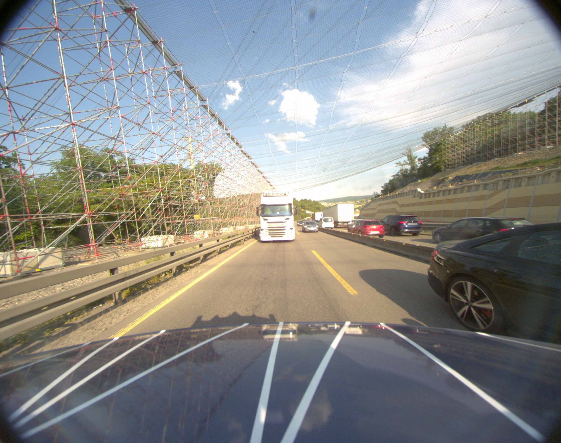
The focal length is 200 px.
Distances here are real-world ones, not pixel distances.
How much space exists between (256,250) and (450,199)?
80.6 meters

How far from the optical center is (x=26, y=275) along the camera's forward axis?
7551 mm

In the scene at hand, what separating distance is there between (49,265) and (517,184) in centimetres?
7859

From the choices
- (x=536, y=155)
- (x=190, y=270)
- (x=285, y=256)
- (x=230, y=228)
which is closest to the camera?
(x=190, y=270)

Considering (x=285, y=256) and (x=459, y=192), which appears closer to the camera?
(x=285, y=256)

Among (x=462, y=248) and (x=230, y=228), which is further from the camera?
(x=230, y=228)

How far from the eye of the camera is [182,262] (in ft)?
19.2

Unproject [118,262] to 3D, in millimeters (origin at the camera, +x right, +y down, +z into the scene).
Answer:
(-8185, 1944, 9860)

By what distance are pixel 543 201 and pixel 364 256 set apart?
6248cm

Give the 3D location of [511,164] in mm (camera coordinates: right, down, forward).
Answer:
(72832, -18727, 62354)

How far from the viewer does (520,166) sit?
57607 millimetres

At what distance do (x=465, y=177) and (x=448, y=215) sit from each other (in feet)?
64.9

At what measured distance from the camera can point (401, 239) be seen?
1409 centimetres

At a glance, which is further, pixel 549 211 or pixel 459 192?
pixel 459 192

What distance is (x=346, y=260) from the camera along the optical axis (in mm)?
7668

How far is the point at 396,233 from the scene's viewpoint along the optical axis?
1549 centimetres

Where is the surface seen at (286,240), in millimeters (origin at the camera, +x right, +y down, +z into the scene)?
(412, 1383, 16273)

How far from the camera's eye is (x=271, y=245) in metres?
13.3

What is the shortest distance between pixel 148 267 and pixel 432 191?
94.1 m

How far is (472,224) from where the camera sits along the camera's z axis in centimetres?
922

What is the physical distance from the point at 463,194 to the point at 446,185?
11.7 m

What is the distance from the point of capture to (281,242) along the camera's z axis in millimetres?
14775

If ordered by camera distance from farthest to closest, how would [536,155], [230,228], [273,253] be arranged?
[536,155] > [230,228] > [273,253]
